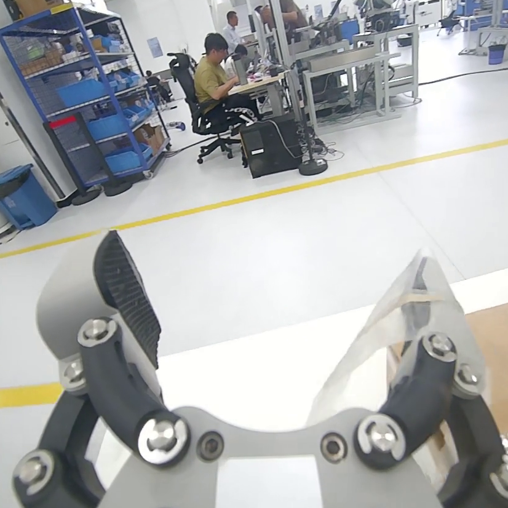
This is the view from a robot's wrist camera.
**Question:** the bin at 15,191 how wide
(Unit: feet)
**Answer:** I'd put it at 1.4 feet.

**Question:** Give me the range from the camera to the blue rack. (Unit: feet)
**Answer:** It's 8.4 feet away.

**Question:** Where along the depth axis is the bin at 15,191, counting from the camera? (Unit: feet)
**Answer:** It's roughly 8.6 feet from the lens.

